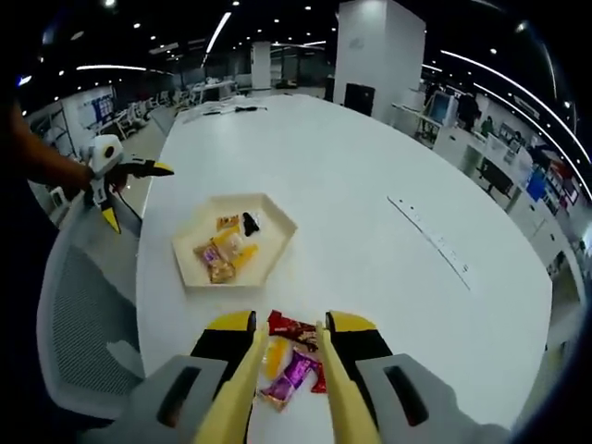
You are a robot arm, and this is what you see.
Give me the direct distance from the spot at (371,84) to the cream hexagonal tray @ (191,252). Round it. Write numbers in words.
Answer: two hundred ninety-four centimetres
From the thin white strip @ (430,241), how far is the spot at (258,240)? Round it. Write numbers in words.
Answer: thirty-five centimetres
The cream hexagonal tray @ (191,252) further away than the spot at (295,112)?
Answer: no
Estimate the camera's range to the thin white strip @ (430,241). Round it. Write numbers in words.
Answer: thirty-four centimetres
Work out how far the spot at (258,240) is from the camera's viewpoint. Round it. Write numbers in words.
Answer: thirty-three centimetres
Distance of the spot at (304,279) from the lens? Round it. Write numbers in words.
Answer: twenty-nine centimetres
